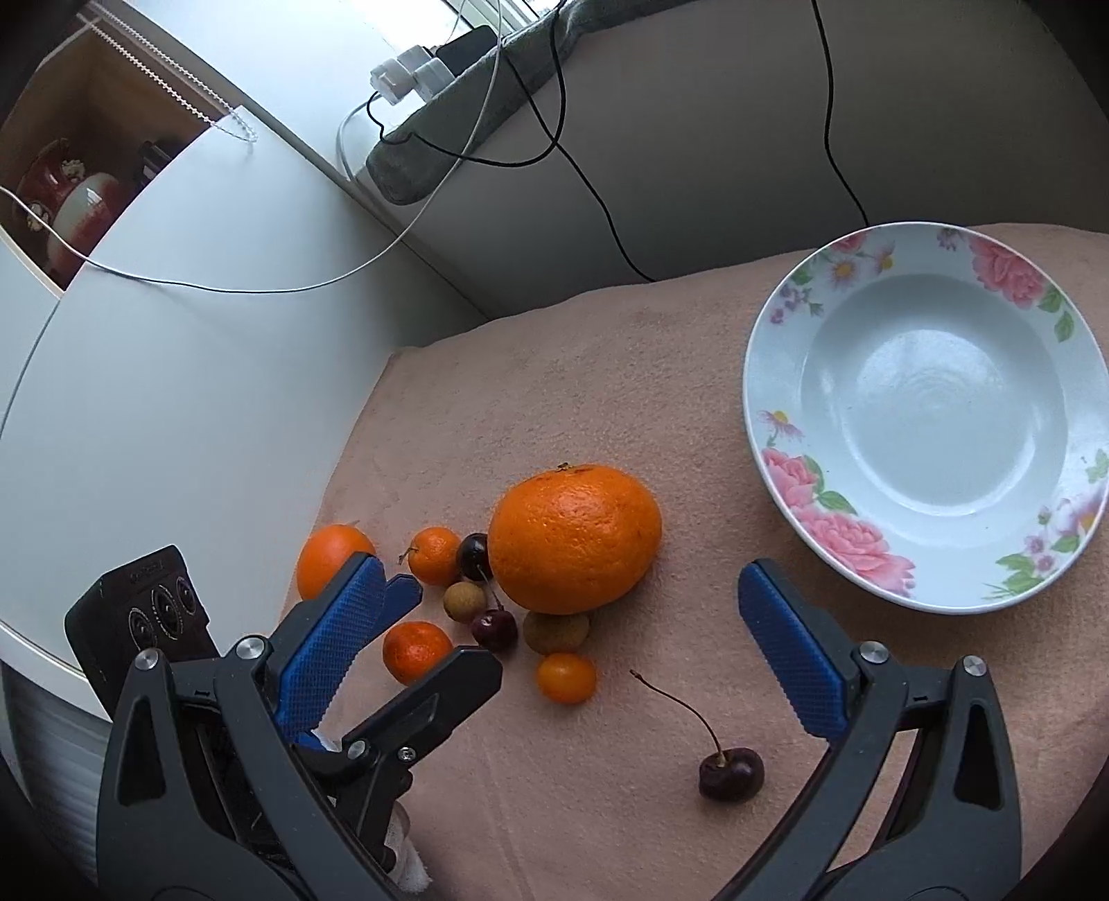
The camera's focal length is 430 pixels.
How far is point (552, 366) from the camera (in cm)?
29.1
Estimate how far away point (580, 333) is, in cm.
29.2
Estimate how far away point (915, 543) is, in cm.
10.6
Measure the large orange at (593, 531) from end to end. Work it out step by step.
Physical size ~ 7.1 cm
Opposite edges: (491, 567), (658, 509)
Size in pixels = sqrt((658 - 491)**2 + (567 - 509)**2) = 177 px
